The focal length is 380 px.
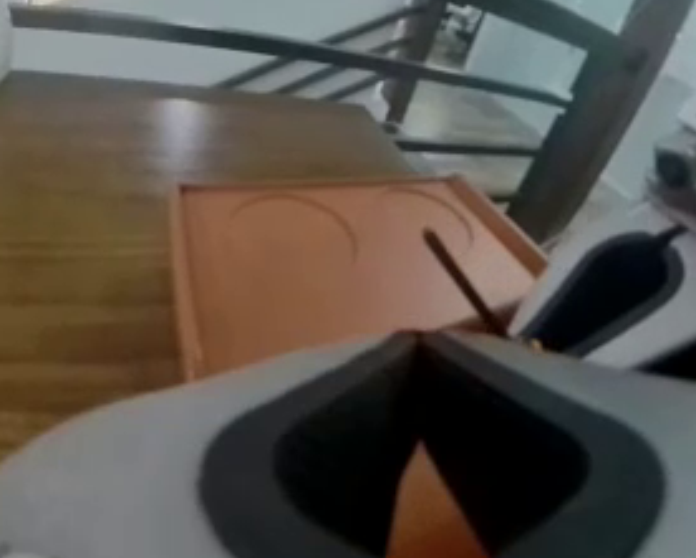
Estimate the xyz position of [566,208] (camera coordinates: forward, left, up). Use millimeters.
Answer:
(1436, -917, 255)

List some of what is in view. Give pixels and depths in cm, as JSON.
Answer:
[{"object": "orange container", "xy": [313, 261], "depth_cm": 24.3}]

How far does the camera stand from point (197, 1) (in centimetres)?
159.1

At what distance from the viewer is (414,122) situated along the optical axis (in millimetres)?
3062

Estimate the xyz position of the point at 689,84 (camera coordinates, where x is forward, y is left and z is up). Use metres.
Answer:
(2.062, -2.792, 1.375)

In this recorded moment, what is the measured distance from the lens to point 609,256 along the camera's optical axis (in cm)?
16.7

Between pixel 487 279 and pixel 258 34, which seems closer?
pixel 487 279

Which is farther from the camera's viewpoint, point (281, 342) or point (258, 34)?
point (258, 34)

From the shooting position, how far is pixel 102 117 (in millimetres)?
387

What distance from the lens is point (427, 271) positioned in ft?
0.863

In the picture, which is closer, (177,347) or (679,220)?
(679,220)

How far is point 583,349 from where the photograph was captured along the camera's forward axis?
0.147 metres

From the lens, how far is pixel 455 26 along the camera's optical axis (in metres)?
4.993

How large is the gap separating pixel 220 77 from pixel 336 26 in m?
0.782

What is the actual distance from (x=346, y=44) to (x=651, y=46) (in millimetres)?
1782

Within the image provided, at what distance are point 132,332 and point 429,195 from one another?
0.829 feet

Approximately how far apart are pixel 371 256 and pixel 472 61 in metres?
4.882

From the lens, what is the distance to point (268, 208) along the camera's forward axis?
0.857ft
